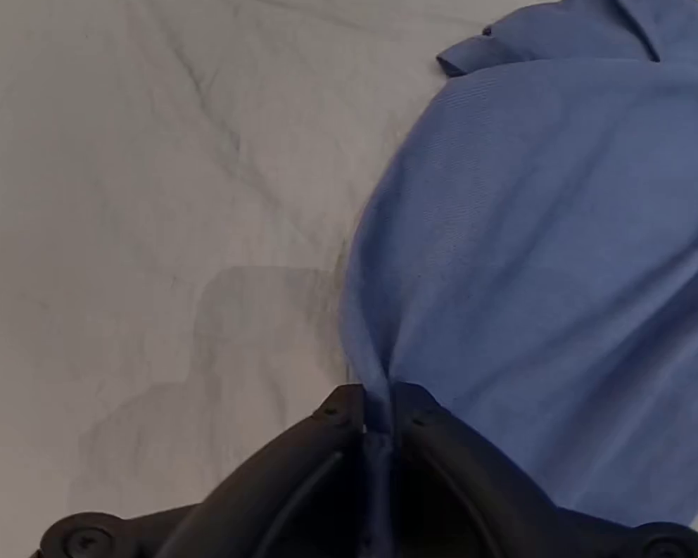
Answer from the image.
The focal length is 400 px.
In camera coordinates, the spot at pixel (455, 343) has a depth of 14.2 cm.
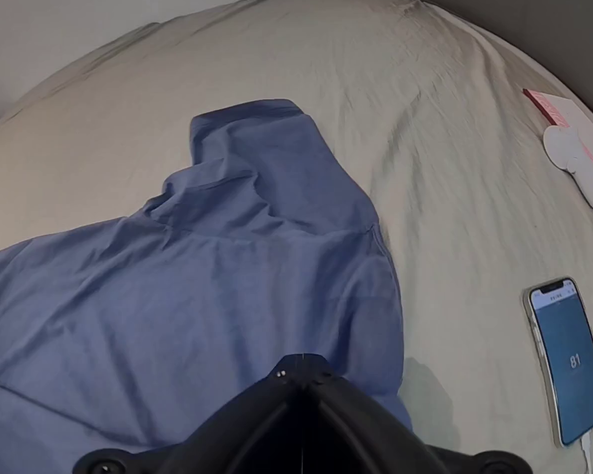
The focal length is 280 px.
In camera coordinates, the spot at pixel (476, 244) has a depth of 22.0 cm.
